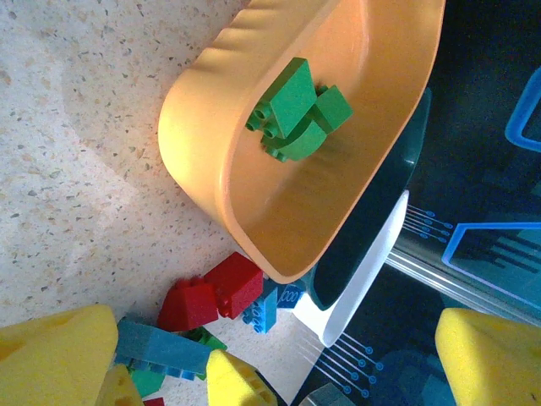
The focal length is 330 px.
- How far does the camera sit from the point at column 232, row 342?
(A) 36.8 centimetres (B) 73.4 centimetres
- A
- Can you tell me whether the point at column 111, row 207 or the point at column 290, row 179 is closer to the camera?
(A) the point at column 111, row 207 (B) the point at column 290, row 179
- A
- How far are the point at column 188, row 131 and the point at column 357, row 56 from each other?
(A) 22.1 centimetres (B) 10.1 centimetres (C) 4.6 centimetres (D) 48.2 centimetres
- A
- Which is further off, the point at column 287, row 375 or the point at column 357, row 56?
(A) the point at column 287, row 375 (B) the point at column 357, row 56
- A
- From where the camera stands, is the point at column 505, row 46 or the point at column 188, row 131 closer?
(A) the point at column 505, row 46 (B) the point at column 188, row 131
- B
- Let me check the distance from the point at column 111, row 207 to the point at column 232, row 342.
(A) 49.3 centimetres (B) 25.3 centimetres
- B
- What's the 3D distance the point at column 290, row 179 to the point at column 287, row 375?
(A) 78.3 centimetres (B) 49.7 centimetres (C) 123.4 centimetres
- B
